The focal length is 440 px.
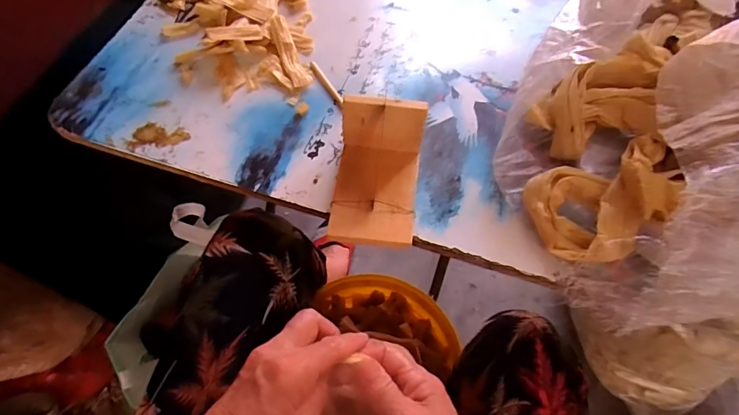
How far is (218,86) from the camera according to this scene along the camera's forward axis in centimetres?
46.4

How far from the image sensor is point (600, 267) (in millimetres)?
383

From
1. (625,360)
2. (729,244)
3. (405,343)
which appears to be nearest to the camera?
(729,244)

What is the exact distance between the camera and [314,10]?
0.524 m

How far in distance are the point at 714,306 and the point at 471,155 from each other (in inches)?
8.92

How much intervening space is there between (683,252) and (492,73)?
0.267m

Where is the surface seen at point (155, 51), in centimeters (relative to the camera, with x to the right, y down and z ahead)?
(-23.5, -17.3, 48.6)

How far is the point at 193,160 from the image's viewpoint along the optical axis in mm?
420

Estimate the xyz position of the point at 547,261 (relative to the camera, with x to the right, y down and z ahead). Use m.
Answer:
(0.154, 0.047, 0.382)

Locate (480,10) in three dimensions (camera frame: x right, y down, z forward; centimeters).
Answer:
(13.6, -24.2, 54.1)

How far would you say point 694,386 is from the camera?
64.2cm

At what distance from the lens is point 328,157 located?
0.429 metres

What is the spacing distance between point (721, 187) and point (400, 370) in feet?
0.831

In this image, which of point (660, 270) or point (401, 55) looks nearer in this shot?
point (660, 270)

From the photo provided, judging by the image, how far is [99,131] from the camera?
1.401 ft

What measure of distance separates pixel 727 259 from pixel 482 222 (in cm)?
17.5

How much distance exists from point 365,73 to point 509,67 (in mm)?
164

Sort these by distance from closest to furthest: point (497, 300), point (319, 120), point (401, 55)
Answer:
point (319, 120), point (401, 55), point (497, 300)

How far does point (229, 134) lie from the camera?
0.438 meters

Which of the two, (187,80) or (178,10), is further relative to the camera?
(178,10)

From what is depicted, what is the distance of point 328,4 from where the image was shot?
20.95 inches

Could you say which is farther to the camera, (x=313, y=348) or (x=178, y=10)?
(x=178, y=10)

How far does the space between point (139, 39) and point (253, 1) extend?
13.4cm
